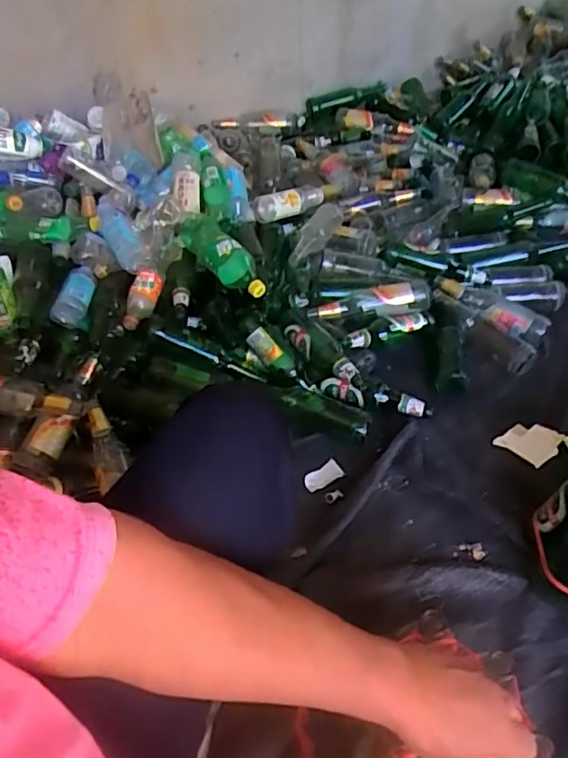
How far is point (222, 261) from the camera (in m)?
1.119
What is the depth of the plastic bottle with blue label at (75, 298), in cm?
110.1
